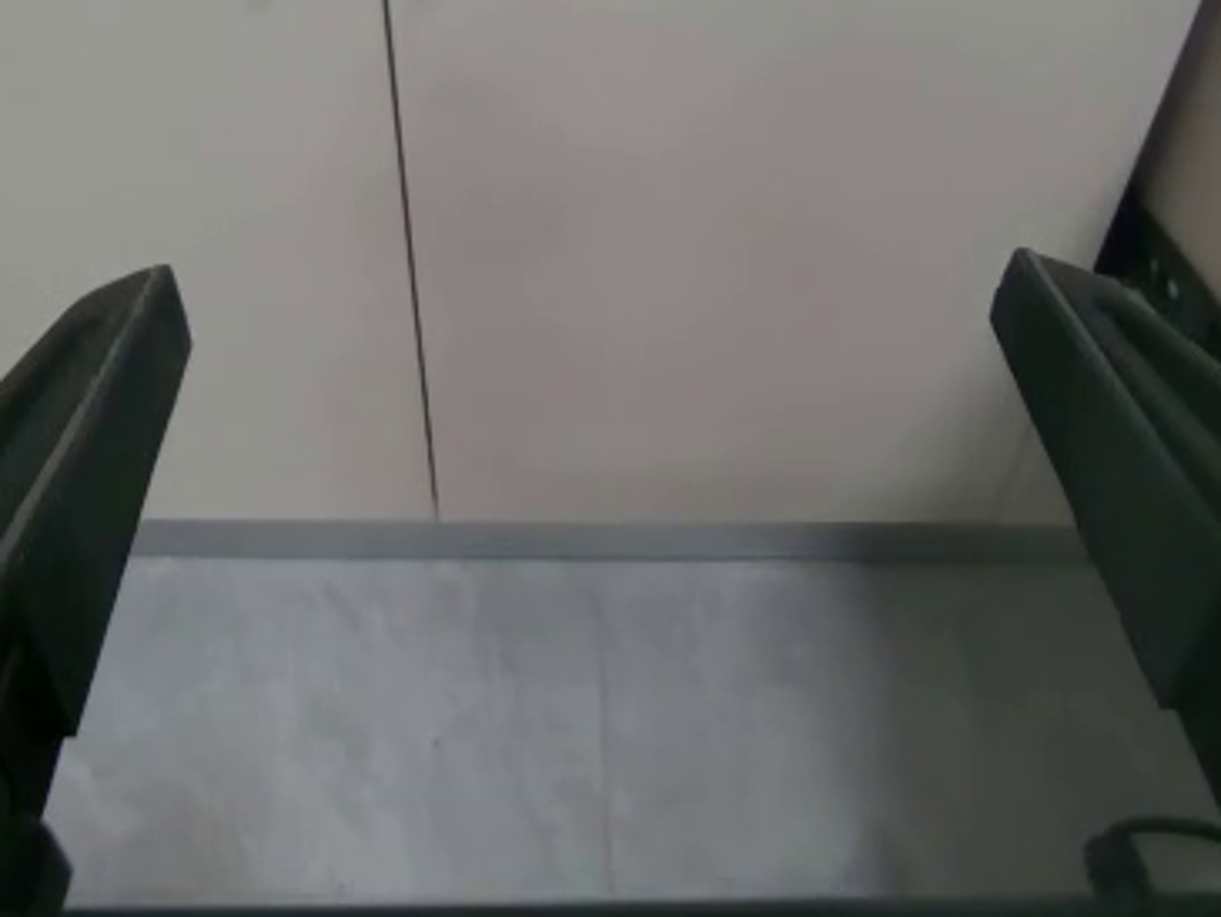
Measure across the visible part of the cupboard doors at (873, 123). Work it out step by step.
True span ≈ 40.3 cm
Opposite edges: (403, 123), (1145, 123)
Apparent span = 1145 - 403 = 742 px
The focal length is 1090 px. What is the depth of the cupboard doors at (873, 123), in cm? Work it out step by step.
Distance from the camera = focal length × true span / apparent span = 1090 × 40.3 / 742 = 59.2 cm
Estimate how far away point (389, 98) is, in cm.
57.9
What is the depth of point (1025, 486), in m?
0.783
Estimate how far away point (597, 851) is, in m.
0.742
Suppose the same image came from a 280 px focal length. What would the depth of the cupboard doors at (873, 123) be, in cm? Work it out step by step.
Distance from the camera = focal length × true span / apparent span = 280 × 40.3 / 742 = 15.2 cm
